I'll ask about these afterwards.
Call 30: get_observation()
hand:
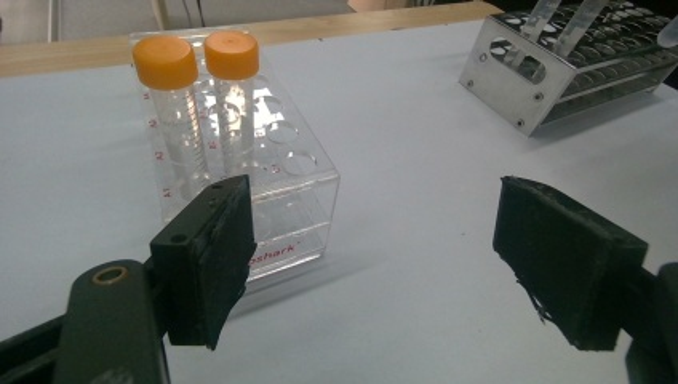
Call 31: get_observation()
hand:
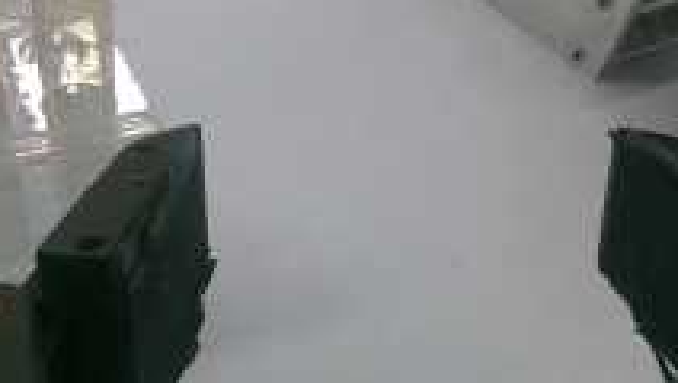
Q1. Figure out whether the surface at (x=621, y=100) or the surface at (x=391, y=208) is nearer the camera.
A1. Pretty sure it's the surface at (x=391, y=208).

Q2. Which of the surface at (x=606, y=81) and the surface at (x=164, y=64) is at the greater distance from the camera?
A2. Looks like the surface at (x=606, y=81).

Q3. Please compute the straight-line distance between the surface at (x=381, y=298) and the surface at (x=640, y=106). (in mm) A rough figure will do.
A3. Looks like 186mm.

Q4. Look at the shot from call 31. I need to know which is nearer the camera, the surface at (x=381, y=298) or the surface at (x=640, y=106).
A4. It looks like the surface at (x=381, y=298) is nearer.

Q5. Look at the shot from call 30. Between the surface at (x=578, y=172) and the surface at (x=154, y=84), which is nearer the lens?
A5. the surface at (x=154, y=84)

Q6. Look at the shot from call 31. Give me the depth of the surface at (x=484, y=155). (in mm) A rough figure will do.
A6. I'd say 288mm.

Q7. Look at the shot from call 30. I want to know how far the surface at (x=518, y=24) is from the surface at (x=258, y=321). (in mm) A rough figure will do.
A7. roughly 341mm

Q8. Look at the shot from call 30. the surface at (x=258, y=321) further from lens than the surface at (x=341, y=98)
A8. No

